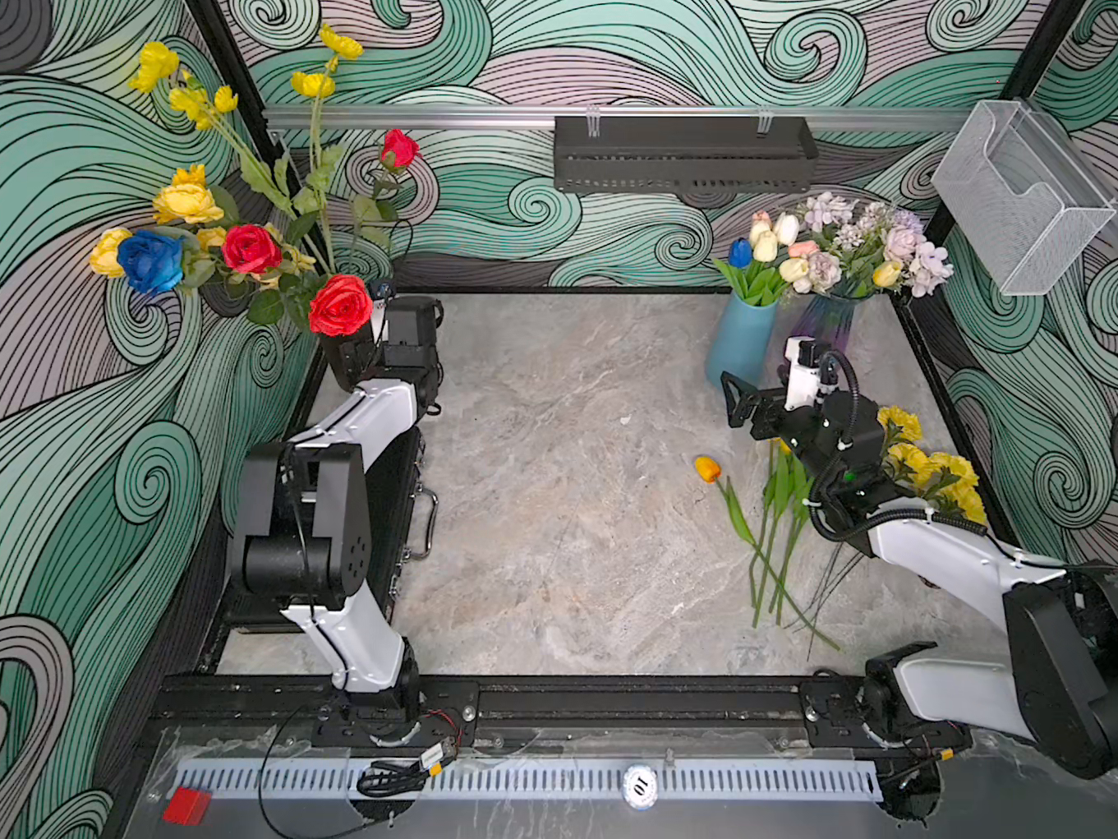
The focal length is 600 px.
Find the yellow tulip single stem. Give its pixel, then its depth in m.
(779, 485), 0.942 m
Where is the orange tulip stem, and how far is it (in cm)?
(707, 469), 95.1 cm
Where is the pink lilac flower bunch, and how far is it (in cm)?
(853, 246), 89.8 cm
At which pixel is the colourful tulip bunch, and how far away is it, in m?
(771, 255), 0.860 m
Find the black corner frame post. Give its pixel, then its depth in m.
(936, 232), 1.142 m
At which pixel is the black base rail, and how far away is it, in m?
(844, 720), 0.737 m
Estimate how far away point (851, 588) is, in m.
0.852
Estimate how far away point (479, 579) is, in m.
0.865
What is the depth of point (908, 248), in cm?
86.4
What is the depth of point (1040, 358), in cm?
91.2
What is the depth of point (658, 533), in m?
0.903
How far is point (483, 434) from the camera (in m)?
1.021
